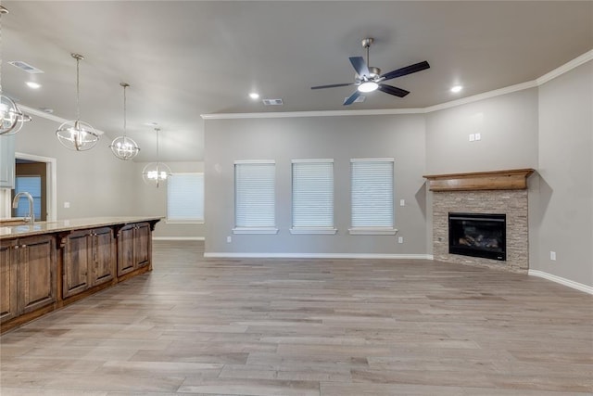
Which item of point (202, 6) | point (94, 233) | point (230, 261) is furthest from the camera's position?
point (230, 261)

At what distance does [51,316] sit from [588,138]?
276 inches

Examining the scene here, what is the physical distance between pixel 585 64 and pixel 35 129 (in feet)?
31.8

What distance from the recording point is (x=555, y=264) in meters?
4.11

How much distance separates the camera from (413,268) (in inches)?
191

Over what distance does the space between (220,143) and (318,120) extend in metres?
2.22

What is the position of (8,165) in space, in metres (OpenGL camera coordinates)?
(-5.18, 0.58, -4.83)

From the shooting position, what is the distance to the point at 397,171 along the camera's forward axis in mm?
5668

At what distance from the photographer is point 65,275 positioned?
10.4 feet

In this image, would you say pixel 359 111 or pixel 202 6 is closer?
pixel 202 6

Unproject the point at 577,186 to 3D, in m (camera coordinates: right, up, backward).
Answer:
(3.97, 0.16, -3.79)

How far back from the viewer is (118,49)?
3.36 m

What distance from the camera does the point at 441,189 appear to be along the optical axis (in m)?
5.31

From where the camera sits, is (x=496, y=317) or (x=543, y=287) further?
(x=543, y=287)

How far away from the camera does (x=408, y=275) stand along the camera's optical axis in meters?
4.39

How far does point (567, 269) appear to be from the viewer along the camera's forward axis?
3.92 m

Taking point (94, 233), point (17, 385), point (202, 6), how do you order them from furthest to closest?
point (94, 233), point (202, 6), point (17, 385)

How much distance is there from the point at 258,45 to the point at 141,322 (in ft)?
11.2

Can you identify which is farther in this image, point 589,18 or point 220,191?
point 220,191

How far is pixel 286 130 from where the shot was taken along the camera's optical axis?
19.3ft

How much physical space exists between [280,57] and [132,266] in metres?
3.97

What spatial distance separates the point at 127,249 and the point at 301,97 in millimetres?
3927

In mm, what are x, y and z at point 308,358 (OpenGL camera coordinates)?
(93, -1286, -2152)
